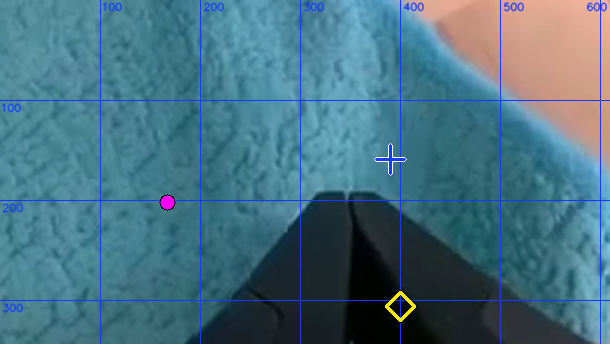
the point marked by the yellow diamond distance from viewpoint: 8 cm
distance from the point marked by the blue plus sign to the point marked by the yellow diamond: 5 cm
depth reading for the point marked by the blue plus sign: 12 cm
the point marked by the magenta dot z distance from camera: 12 cm
